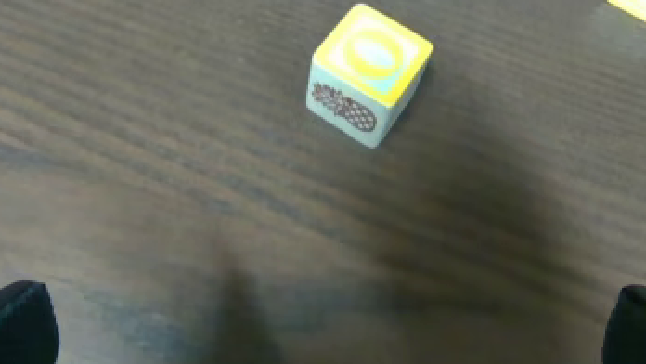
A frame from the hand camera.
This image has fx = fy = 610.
I'm wondering whether the yellow block at column 372, row 52 is less wide than 7 centimeters. Yes
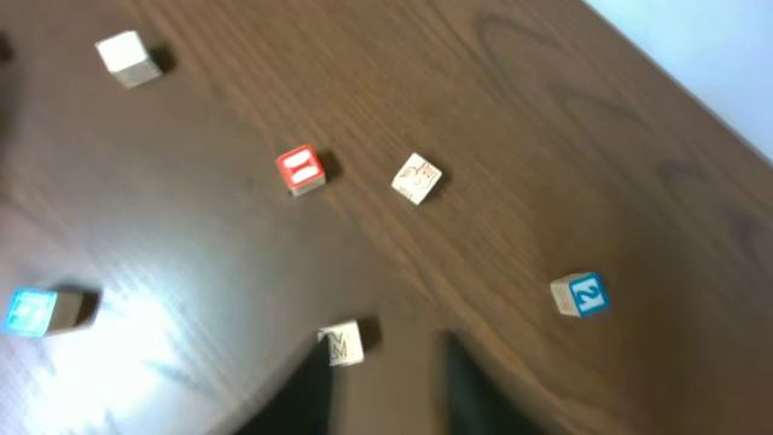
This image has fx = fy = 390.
I'm wondering whether the hand-picture block at column 577, row 289 is less wide than 7 centimeters. Yes
